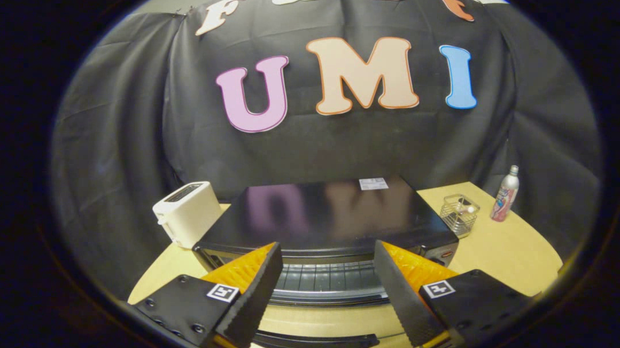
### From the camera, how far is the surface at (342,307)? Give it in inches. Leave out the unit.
9.2

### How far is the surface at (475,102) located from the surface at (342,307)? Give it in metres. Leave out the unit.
0.836

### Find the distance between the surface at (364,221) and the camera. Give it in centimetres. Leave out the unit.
21.5

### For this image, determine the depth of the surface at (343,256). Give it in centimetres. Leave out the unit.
16.7

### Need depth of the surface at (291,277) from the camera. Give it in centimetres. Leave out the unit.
29.2

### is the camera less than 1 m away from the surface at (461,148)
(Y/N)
Y.

